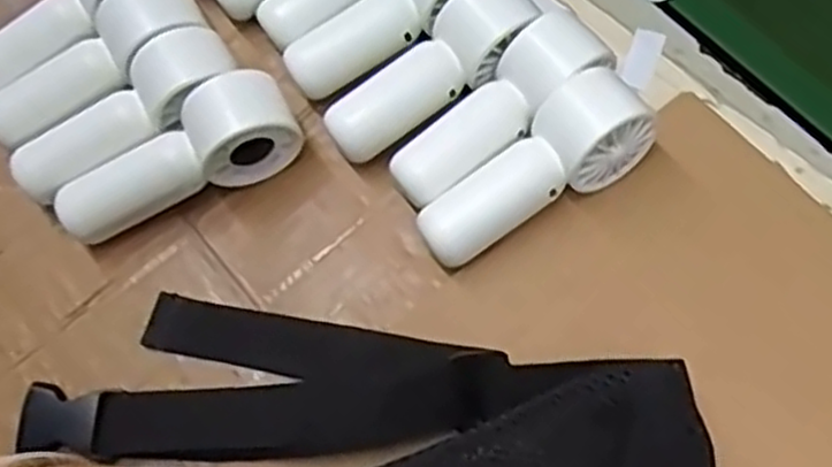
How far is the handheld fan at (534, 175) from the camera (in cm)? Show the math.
Edges: (434, 256), (638, 94)
True size ≈ 11.4 cm
Size in pixels = √((638 - 434)² + (256 - 94)²) = 260 px
Focal length ≈ 850 px
Depth = focal length × true size / size in pixels = 850 × 11.4 / 260 = 37.3 cm
